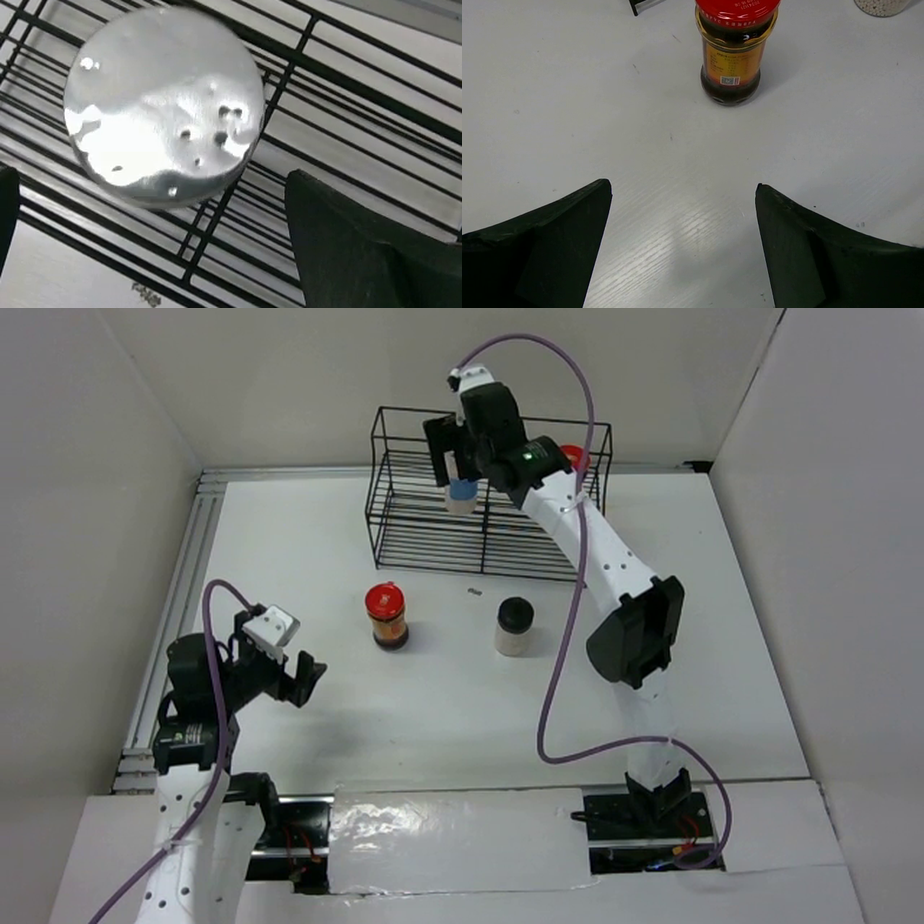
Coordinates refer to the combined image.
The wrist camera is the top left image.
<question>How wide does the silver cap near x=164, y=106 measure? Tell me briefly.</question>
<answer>Looks like 5.7 centimeters.</answer>
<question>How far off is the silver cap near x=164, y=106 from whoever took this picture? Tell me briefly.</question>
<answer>The depth is 12.8 centimeters.</answer>
